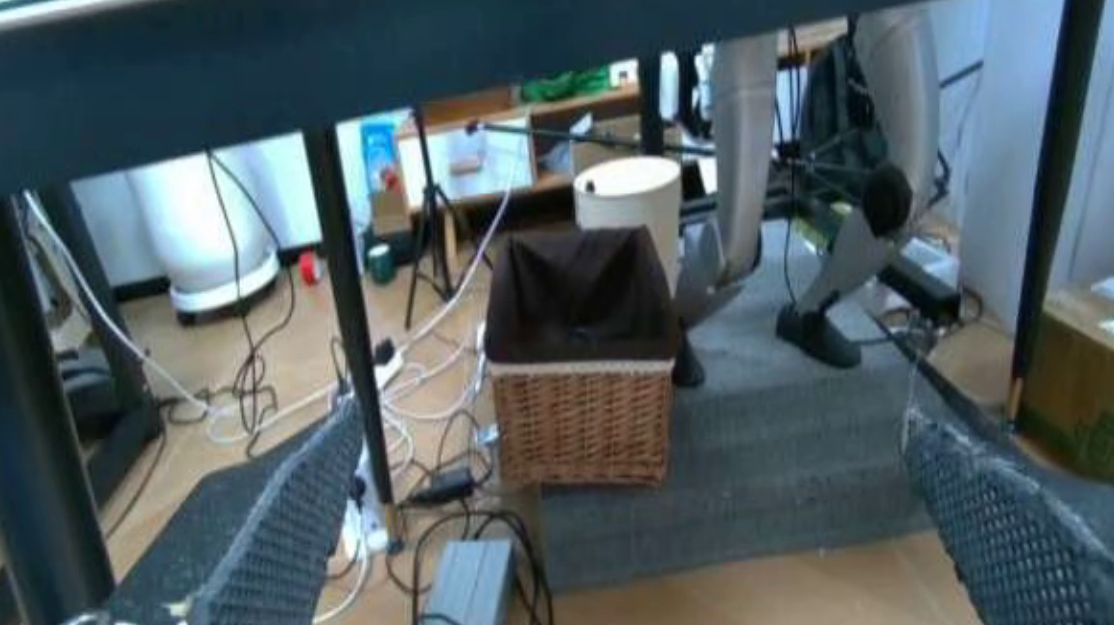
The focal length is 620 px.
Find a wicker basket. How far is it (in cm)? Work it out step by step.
Location: (580, 422)
Endpoints: (499, 422), (670, 422)
Size in the image = 670 - 499 = 171 px
Real size ≈ 28.6 cm
Distance = focal length · real size / size in the image = 620 · 28.6 / 171 = 103.7 cm
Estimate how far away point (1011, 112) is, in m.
1.46
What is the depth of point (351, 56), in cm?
21.9
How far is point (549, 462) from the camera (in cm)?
107.0
